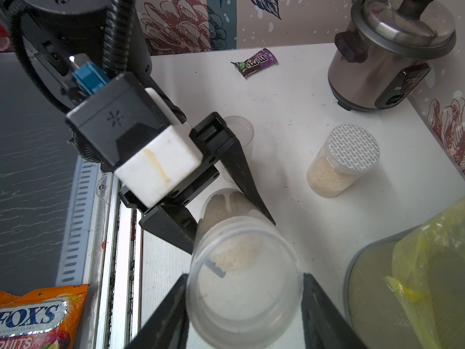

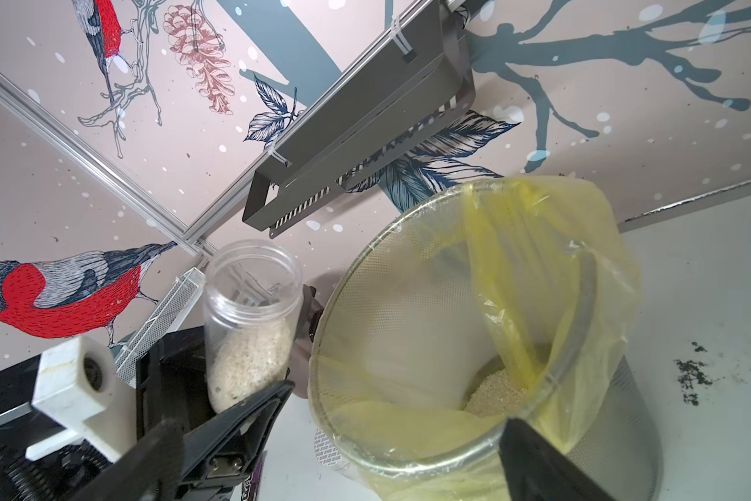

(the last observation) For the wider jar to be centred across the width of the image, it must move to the right.
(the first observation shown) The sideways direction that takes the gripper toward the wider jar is right.
